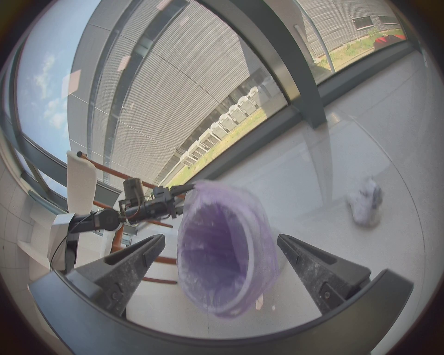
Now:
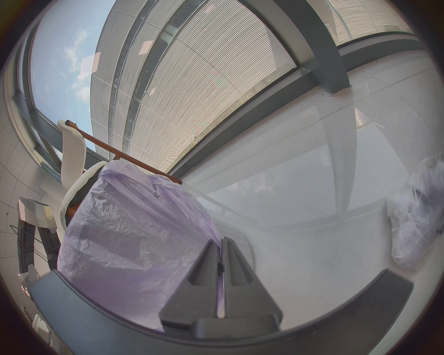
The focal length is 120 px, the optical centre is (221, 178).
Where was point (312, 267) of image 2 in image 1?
[316, 233]
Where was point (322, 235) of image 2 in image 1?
[317, 216]
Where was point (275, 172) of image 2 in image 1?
[283, 186]
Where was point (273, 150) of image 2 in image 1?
[278, 171]
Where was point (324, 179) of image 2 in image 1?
[313, 187]
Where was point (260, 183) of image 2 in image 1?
[275, 194]
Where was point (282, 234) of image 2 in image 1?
[296, 221]
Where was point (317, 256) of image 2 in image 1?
[317, 227]
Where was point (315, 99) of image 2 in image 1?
[302, 132]
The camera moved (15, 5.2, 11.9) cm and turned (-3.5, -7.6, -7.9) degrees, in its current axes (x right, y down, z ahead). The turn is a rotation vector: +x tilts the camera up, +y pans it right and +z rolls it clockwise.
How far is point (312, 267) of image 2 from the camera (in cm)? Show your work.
Same point in image 1: (316, 233)
Lens distortion: too large to triangulate
Depth by eye: about 11.6 cm
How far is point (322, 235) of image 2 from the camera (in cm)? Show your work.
Same point in image 1: (317, 216)
Lens distortion: too large to triangulate
Depth by eye: about 12.9 cm
